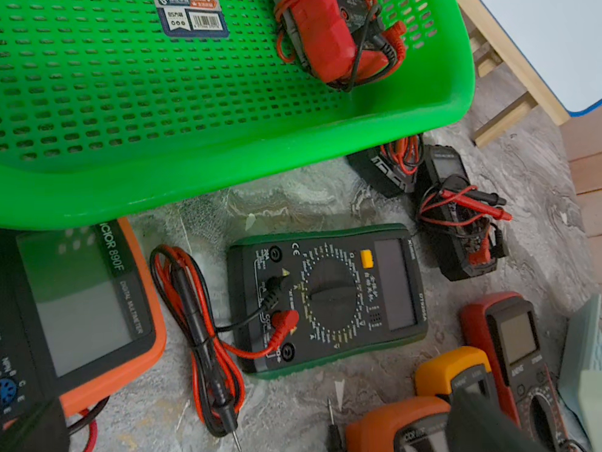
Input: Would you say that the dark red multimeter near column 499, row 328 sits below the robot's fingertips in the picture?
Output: No.
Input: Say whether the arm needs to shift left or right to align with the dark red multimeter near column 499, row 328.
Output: For the dark red multimeter near column 499, row 328, it's right.
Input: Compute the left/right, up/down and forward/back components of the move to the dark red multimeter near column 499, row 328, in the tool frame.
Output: It's 21.0 centimetres to the right, 17.8 centimetres down and 19.9 centimetres forward in the gripper's frame.
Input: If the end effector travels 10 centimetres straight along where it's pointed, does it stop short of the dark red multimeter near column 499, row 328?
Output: Yes
